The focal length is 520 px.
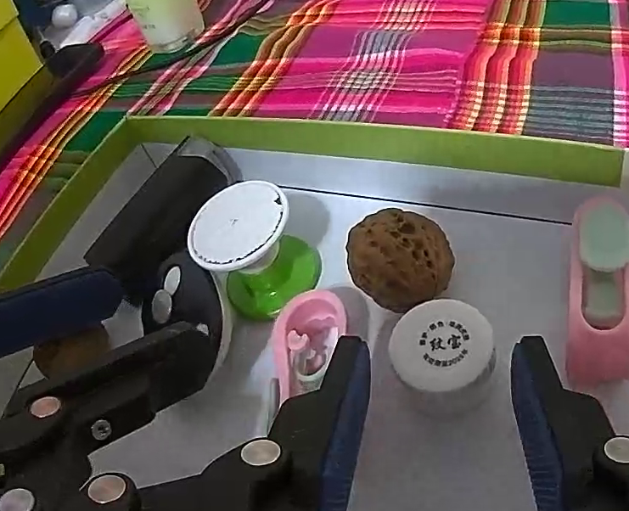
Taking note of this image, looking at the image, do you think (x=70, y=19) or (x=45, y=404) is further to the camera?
(x=70, y=19)

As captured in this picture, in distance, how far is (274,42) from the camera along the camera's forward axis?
29.1 centimetres

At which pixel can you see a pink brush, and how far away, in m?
(601, 302), 0.115 m

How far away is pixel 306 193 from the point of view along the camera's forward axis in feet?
0.66

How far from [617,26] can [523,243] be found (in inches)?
6.05

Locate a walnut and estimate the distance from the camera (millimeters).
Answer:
(401,260), 139 millimeters

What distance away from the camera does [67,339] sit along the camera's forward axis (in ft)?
0.55

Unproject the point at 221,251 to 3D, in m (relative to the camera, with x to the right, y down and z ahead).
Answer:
(-0.027, -0.001, 0.151)

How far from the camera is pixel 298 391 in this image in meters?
0.14

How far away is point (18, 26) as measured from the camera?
417 millimetres

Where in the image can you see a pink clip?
[308, 332]

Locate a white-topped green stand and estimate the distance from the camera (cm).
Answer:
(249, 247), 14.8 cm

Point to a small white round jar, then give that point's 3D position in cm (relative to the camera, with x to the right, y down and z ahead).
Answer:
[444, 353], at (3.1, 2.4, 12.3)

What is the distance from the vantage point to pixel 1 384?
182mm

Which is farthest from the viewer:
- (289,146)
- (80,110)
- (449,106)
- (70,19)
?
(70,19)

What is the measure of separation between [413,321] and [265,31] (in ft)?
0.81

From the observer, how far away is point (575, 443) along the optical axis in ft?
0.25

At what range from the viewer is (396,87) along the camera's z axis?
22.9 centimetres

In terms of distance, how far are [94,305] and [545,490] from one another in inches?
5.66

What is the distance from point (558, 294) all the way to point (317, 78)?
167 mm

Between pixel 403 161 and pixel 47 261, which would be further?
pixel 47 261

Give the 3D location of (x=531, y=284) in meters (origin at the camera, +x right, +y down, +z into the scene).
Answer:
(0.064, 0.009, 0.146)
